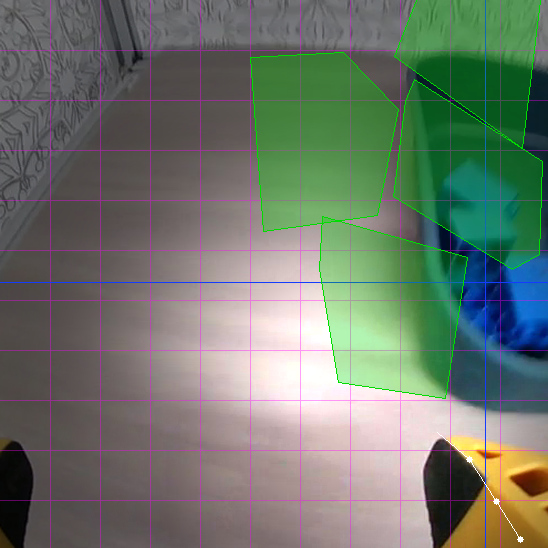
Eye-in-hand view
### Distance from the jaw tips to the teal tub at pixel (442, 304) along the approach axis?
0.073 meters

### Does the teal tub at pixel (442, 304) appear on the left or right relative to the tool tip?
Right

